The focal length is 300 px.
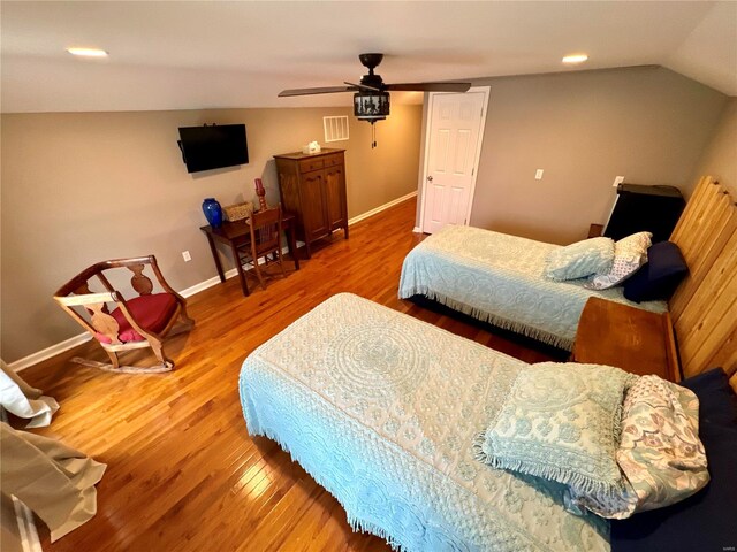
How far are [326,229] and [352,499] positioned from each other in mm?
3266

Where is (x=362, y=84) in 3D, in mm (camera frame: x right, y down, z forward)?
(-37, -1119, 1747)

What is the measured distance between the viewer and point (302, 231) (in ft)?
12.8

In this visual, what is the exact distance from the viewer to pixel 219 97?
2738 mm

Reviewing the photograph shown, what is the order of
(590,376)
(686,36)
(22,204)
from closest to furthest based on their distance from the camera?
(590,376)
(686,36)
(22,204)

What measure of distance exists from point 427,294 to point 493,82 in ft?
8.37

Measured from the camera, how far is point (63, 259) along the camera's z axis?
2410 mm

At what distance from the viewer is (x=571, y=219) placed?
11.1 feet

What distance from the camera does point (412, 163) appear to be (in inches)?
242

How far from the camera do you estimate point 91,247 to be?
253cm

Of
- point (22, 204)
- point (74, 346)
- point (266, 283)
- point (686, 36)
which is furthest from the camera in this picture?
point (266, 283)

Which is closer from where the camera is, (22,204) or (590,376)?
(590,376)

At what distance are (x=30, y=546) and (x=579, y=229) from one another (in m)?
4.77

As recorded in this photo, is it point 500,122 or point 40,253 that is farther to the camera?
point 500,122

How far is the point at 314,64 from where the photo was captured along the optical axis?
6.88 feet

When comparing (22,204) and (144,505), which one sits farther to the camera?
(22,204)

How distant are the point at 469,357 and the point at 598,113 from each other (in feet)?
9.86

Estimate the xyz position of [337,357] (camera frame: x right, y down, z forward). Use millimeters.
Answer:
(-161, 429, 1580)

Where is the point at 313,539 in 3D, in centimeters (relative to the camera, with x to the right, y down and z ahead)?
(-26, 125, 141)

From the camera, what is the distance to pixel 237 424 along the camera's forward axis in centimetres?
193

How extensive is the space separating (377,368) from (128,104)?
2802mm

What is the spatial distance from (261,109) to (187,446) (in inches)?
130

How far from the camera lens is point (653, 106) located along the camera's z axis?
2.71m
